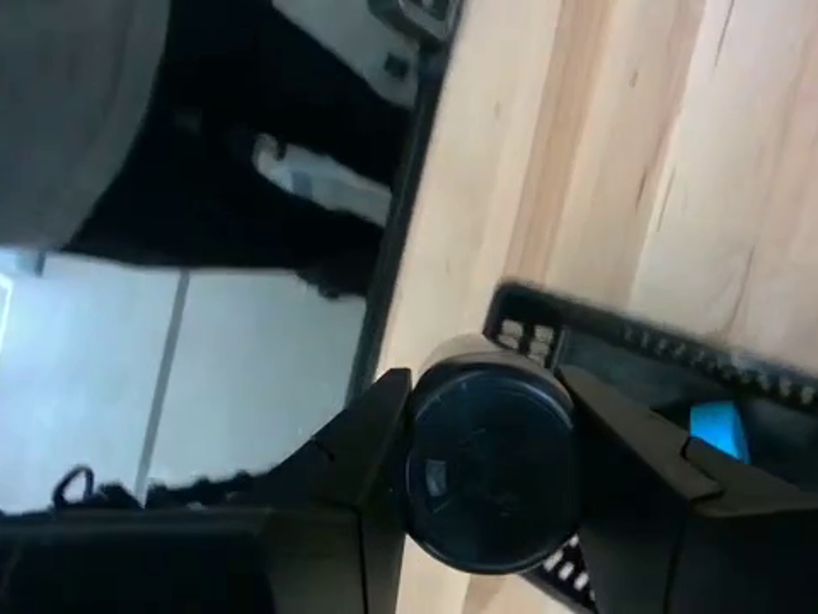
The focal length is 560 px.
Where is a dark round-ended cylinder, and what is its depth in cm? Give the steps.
Pixel: (486, 464)
Opposite edges: (406, 456), (578, 456)
Size in the image = 578 - 406 = 172 px
Physical size ≈ 2.5 cm
Depth = focal length * physical size / size in the image = 560 * 2.5 / 172 = 8.1 cm
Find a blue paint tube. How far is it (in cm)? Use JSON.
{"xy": [718, 425], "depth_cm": 20.5}
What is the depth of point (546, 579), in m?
0.234
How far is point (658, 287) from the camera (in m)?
0.255
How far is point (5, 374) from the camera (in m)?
2.342
